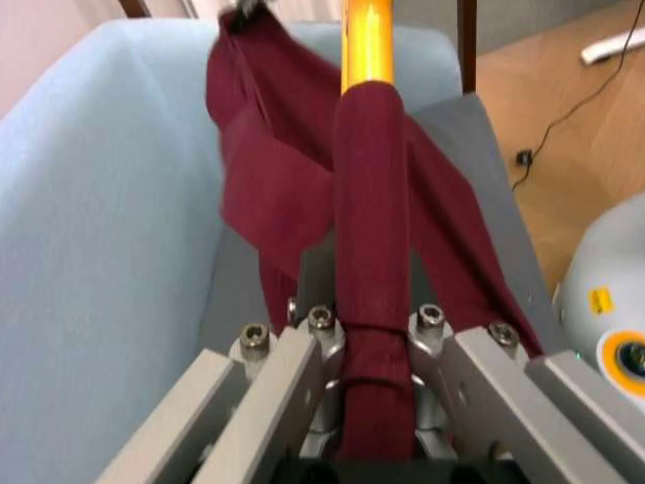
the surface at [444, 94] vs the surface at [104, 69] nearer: The surface at [104, 69].
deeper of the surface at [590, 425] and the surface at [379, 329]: The surface at [379, 329].
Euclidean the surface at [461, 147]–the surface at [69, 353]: 69.1 cm.
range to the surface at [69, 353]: 44.0 cm.
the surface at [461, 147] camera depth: 64.5 cm.
